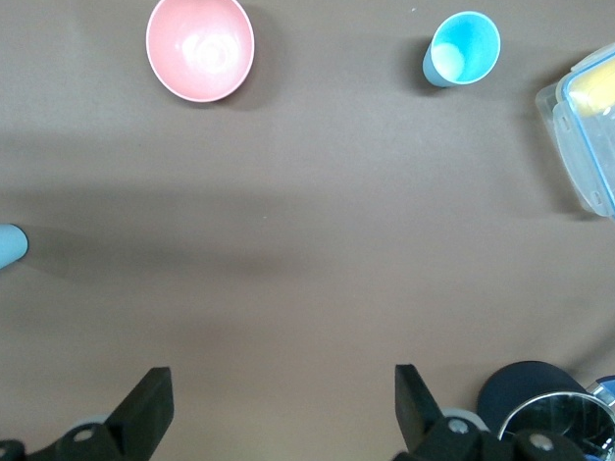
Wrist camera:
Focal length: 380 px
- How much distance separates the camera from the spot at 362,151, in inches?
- About 20.9in.
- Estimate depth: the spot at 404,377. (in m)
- About 0.136m.
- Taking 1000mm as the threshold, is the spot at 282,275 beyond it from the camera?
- No.
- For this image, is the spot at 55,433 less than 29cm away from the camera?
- No.
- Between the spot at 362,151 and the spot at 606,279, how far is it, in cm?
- About 40.5cm.
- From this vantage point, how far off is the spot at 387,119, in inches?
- About 20.4in.
